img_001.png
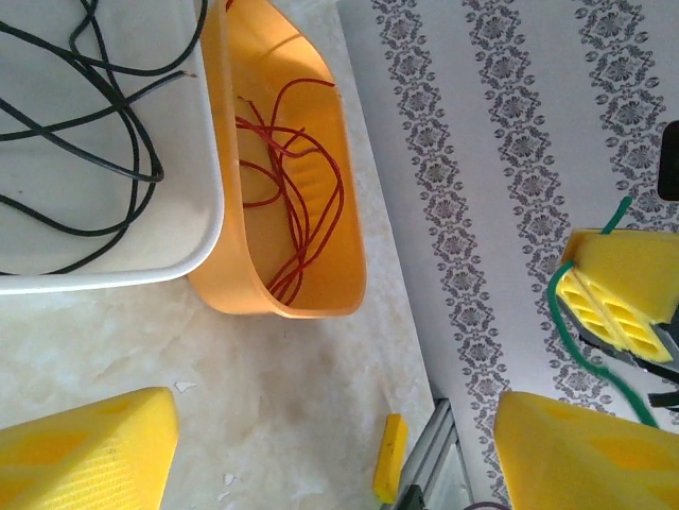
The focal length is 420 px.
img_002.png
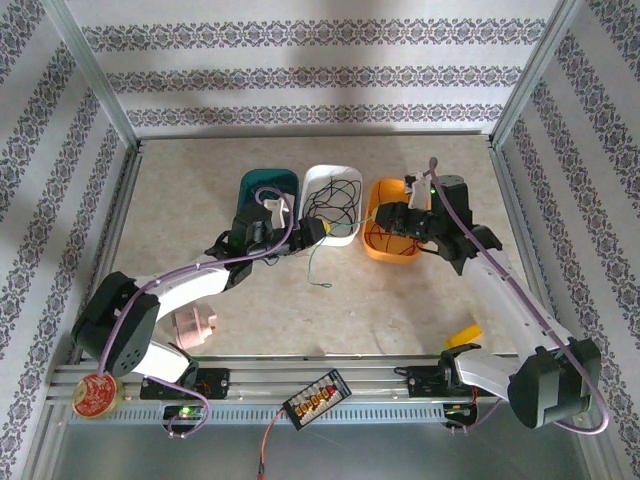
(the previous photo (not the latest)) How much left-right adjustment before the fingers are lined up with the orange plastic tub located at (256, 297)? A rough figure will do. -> I'd say 47 mm left.
